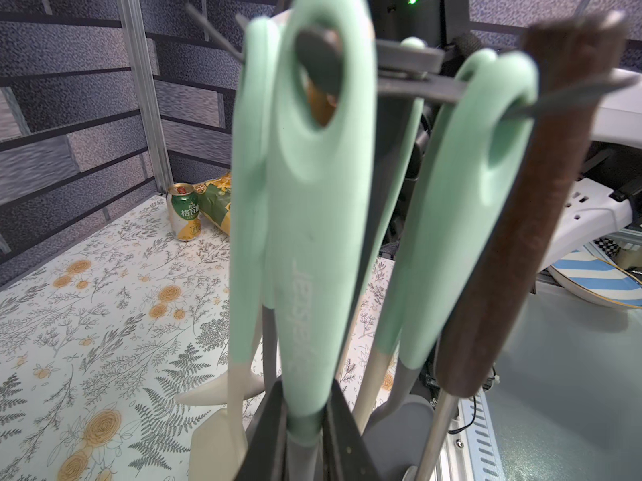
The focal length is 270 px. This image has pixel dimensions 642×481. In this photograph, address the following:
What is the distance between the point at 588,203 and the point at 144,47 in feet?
2.932

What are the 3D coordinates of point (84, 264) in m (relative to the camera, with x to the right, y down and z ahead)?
(-0.486, 0.046, 0.518)

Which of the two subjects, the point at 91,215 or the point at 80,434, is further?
the point at 91,215

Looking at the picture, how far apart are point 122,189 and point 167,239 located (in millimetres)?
227

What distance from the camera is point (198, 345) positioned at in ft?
1.404

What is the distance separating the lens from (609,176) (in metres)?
0.343

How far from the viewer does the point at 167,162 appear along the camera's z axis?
0.788 m

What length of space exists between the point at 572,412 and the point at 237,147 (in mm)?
628

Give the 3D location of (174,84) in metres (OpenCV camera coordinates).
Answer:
(-0.377, -0.376, 0.665)

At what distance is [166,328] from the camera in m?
0.441

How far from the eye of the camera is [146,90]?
671mm

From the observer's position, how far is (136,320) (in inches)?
17.46

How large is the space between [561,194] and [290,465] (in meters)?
0.088

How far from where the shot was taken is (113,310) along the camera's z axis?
1.476 feet

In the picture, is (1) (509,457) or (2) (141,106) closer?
(1) (509,457)

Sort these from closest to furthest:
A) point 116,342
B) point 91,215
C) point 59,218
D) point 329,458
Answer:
point 329,458 → point 116,342 → point 59,218 → point 91,215

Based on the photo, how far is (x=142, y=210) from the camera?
27.12 inches
